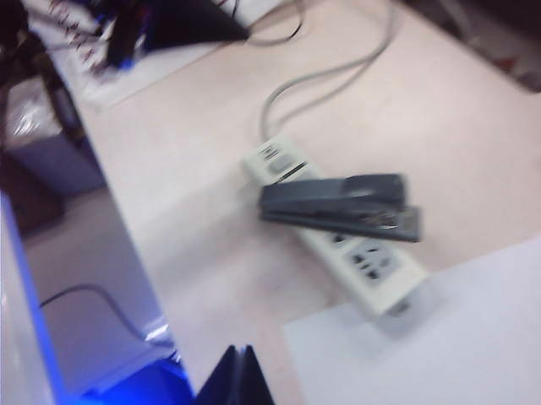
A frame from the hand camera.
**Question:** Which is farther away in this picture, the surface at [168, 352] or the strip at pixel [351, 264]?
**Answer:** The surface at [168, 352]

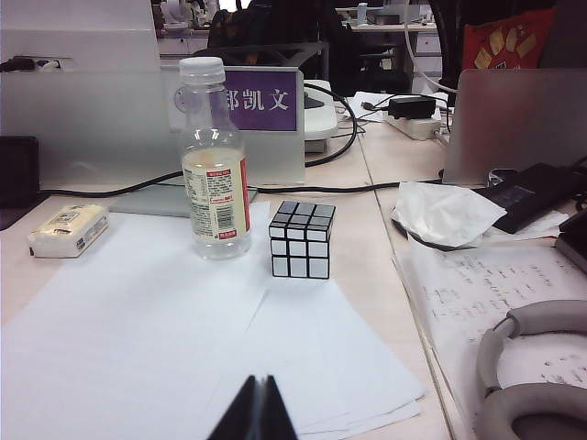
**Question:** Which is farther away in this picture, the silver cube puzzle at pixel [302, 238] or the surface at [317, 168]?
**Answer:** The surface at [317, 168]

